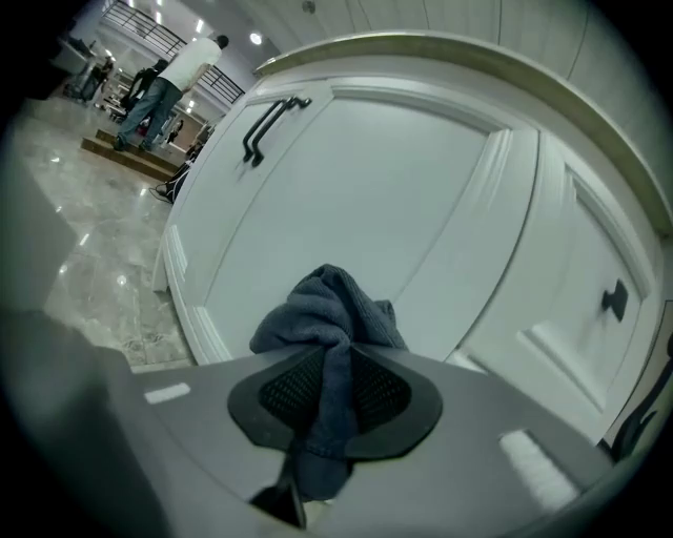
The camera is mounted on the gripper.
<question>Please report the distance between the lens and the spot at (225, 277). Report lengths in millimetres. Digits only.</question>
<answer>164</answer>
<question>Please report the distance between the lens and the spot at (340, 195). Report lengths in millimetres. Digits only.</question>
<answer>122</answer>
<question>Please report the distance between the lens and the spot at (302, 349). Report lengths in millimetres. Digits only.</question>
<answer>88</answer>
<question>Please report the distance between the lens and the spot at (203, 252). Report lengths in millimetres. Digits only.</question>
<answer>194</answer>
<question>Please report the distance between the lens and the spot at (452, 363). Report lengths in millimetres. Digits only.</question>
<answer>78</answer>
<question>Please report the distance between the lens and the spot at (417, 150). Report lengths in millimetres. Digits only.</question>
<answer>102</answer>
